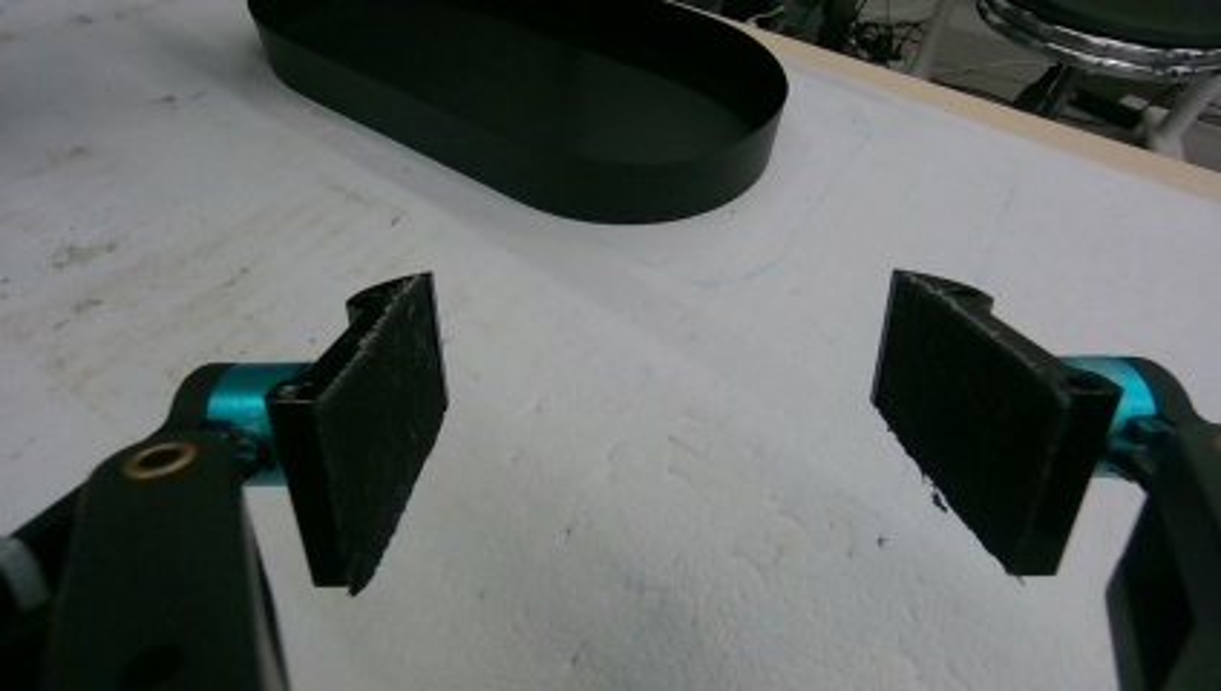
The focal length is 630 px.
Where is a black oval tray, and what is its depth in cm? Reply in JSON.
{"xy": [600, 105], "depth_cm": 32.0}
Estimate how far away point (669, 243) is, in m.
0.252
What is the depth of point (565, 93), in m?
0.326
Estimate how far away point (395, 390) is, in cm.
9.3
